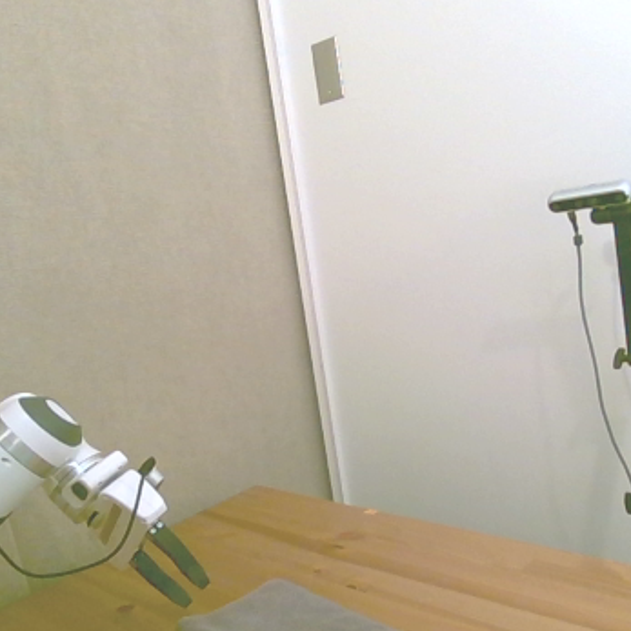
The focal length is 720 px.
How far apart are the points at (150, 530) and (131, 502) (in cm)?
4.9
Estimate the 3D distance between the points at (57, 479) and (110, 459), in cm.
7.9
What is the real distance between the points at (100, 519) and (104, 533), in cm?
3.6
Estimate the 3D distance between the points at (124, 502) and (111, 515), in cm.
7.1
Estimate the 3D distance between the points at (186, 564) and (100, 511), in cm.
13.1
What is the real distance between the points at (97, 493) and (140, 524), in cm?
6.6
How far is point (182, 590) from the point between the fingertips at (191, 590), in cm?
4.2
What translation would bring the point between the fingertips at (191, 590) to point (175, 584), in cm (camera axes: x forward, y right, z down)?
3.5, -3.1, 0.1
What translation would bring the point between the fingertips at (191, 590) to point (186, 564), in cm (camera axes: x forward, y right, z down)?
-4.0, 0.3, -4.2
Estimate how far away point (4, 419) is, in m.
0.83
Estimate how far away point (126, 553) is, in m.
0.96
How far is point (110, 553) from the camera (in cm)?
98.7
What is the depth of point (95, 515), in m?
0.92
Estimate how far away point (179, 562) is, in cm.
90.1
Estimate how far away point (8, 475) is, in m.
0.82
